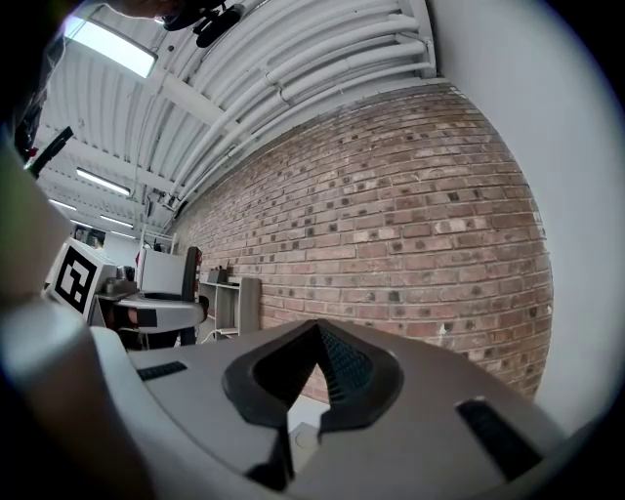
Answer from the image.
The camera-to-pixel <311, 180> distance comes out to 79.6 centimetres.
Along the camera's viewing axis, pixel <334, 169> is 73.3 centimetres out.
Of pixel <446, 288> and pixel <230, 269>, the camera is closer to pixel <446, 288>.
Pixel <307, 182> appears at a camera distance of 80.9 centimetres.
